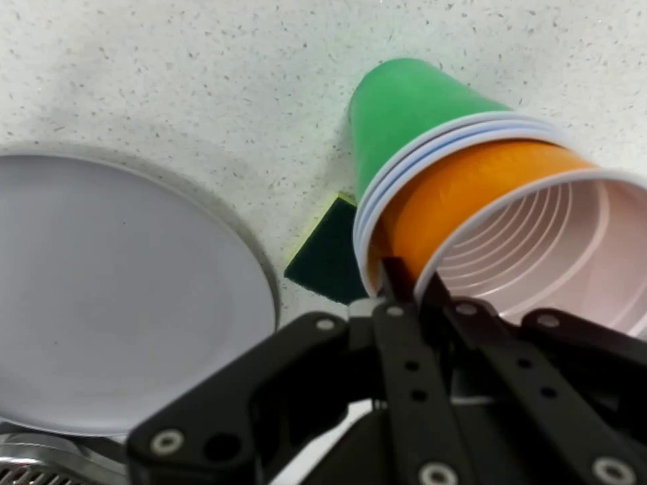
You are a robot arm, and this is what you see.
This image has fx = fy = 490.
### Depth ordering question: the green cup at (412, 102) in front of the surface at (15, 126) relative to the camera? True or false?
true

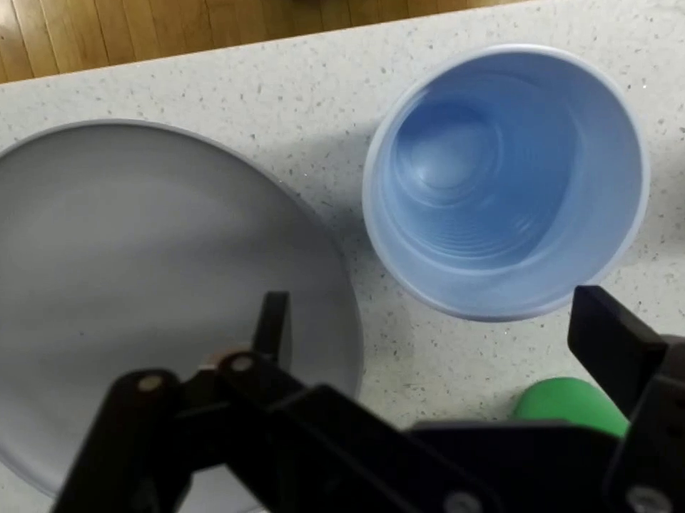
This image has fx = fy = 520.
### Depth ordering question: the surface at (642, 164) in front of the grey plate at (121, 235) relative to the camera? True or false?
true

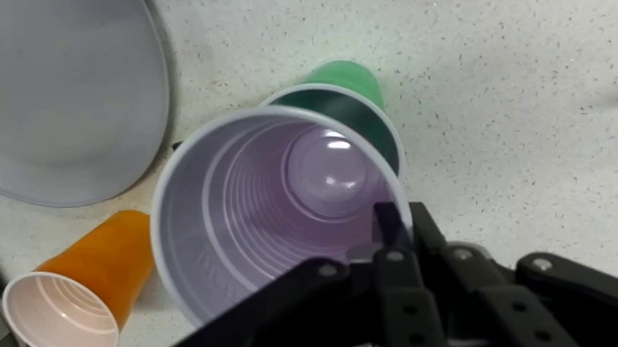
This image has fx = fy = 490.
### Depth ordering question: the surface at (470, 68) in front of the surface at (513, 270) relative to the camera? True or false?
false

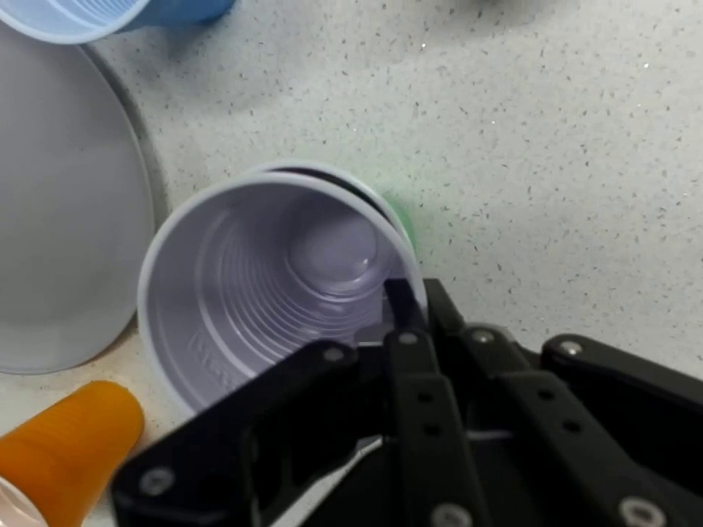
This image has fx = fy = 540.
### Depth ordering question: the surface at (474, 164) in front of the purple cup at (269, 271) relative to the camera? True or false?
false

